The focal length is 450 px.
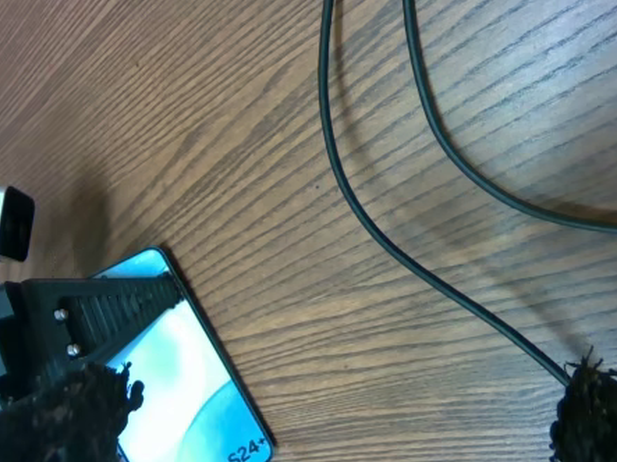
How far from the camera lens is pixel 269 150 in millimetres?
251

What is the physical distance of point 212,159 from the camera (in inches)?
10.77

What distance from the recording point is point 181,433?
1.050 ft

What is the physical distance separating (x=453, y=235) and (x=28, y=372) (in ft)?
0.773

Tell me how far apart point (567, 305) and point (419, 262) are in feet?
0.223

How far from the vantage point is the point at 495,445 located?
0.721 feet

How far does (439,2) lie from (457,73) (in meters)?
0.031

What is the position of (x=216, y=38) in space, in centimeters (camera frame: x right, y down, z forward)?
(-5.0, -10.7, 25.3)

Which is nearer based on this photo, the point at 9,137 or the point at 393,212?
the point at 393,212

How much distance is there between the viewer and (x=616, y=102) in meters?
0.161

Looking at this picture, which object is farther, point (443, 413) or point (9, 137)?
point (9, 137)

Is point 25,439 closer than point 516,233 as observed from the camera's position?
Yes

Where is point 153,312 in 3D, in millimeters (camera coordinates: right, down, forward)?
(-96, 51, 293)

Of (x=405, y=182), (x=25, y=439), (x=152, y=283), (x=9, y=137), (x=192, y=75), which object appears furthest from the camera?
(x=9, y=137)

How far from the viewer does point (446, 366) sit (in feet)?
0.735

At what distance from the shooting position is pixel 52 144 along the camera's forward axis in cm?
35.4

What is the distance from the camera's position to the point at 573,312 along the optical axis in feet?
0.611

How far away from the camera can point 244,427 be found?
0.987 ft

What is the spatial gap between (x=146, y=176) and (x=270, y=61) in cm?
12.2

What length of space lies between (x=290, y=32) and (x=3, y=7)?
0.835 ft

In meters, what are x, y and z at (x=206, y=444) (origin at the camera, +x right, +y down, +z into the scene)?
(-0.068, 0.144, 0.313)

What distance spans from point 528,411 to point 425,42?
0.178 metres

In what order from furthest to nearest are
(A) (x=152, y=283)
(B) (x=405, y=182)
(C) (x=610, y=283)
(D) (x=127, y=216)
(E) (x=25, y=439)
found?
(D) (x=127, y=216), (A) (x=152, y=283), (B) (x=405, y=182), (C) (x=610, y=283), (E) (x=25, y=439)
